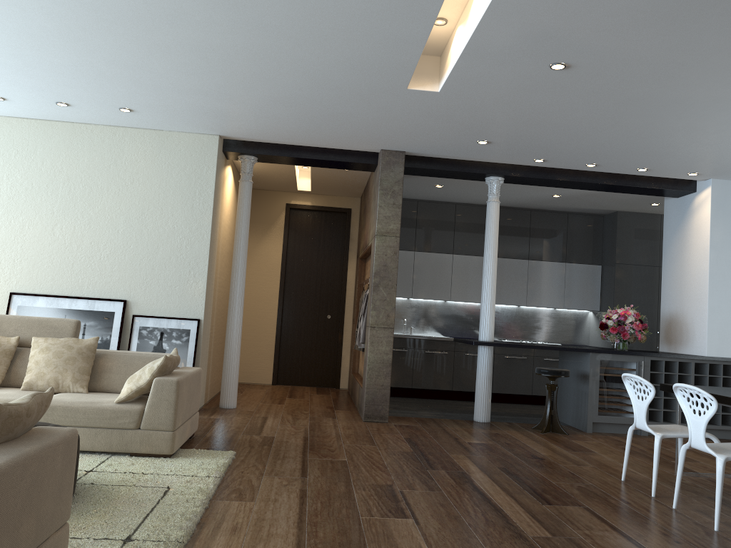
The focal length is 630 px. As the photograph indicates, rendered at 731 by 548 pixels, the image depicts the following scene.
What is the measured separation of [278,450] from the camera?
5.12 meters

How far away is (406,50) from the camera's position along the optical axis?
14.5 ft

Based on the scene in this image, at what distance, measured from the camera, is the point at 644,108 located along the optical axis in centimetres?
525

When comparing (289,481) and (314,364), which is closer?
(289,481)

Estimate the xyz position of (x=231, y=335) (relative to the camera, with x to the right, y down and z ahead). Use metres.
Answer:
(-1.52, 0.70, 7.18)

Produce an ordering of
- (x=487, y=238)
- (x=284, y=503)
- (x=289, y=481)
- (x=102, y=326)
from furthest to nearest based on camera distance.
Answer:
(x=487, y=238) > (x=102, y=326) > (x=289, y=481) > (x=284, y=503)

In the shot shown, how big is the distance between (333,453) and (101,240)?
3501mm

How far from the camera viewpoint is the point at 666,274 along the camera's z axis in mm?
8157

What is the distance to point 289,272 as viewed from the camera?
9874mm

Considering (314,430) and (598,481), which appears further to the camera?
(314,430)

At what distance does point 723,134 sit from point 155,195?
5.63 meters

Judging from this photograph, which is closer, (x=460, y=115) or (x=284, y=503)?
(x=284, y=503)

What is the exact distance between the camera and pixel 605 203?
9.18m

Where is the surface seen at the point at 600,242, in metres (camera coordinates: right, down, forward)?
(3.71, -0.49, 9.99)

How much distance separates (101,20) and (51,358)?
2538 millimetres

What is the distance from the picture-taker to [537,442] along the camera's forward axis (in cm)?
630

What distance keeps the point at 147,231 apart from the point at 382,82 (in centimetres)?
320

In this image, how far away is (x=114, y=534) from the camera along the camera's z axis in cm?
299

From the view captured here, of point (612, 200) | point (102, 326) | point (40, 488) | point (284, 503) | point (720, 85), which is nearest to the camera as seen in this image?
point (40, 488)

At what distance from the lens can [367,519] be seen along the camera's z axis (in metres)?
3.51

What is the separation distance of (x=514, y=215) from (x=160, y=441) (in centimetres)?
690

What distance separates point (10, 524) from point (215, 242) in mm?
5277

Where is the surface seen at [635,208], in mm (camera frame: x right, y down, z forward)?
(4009, -969, 9392)
